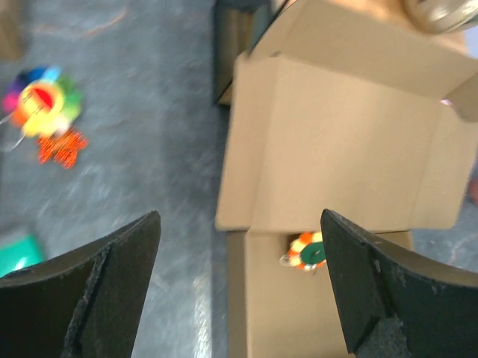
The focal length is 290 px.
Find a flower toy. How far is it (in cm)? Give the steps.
Pixel: (42, 100)
Edges: (36, 68), (46, 160)
Size in pixels = sqrt((46 - 36)**2 + (160 - 68)**2) = 93 px
True size ~ 9.6 cm
Depth = focal length * true size / size in pixels = 290 * 9.6 / 93 = 29.9 cm
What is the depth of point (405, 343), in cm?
7.2
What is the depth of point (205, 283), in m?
0.344
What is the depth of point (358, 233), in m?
0.109
